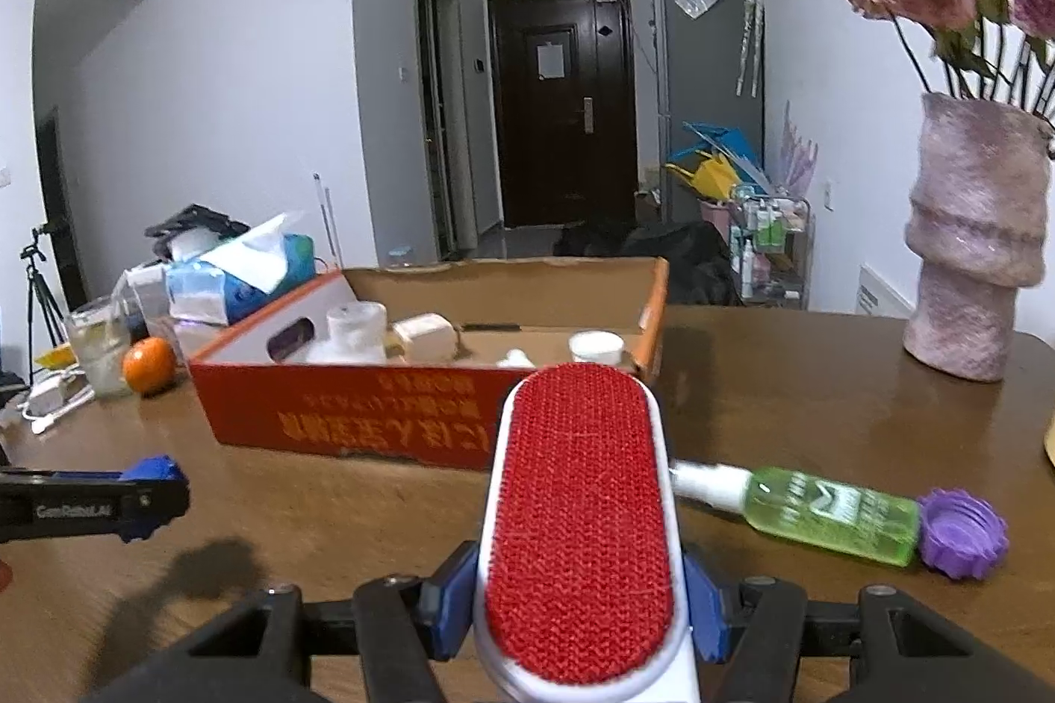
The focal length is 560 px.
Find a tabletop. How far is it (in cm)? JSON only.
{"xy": [803, 407], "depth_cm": 37.1}
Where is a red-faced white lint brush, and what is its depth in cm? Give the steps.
Location: (579, 525)
Endpoints: (480, 545), (678, 525)
Apparent size = √((678 − 480)² + (545 − 525)²) = 199 px
True size ≈ 4.8 cm
Distance from the camera = focal length × true size ÷ apparent size = 560 × 4.8 ÷ 199 = 13.5 cm
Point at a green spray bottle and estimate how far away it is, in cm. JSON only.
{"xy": [826, 507], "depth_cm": 23.7}
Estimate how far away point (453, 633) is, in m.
0.096
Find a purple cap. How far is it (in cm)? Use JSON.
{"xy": [961, 532], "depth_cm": 22.7}
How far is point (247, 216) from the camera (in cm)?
249.7
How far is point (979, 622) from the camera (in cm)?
19.5
